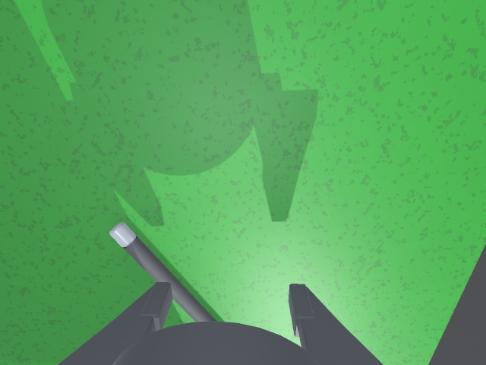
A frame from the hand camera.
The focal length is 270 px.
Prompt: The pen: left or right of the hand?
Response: It's left for the pen.

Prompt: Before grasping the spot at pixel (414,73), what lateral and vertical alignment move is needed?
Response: Go 8.6 centimeters right and 10.4 centimeters up.

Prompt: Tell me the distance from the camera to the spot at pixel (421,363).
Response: Its depth is about 19.4 centimeters.

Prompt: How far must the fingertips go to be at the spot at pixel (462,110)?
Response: It measures 14.7 centimeters.

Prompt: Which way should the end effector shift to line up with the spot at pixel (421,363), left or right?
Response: Right, judging by the image.

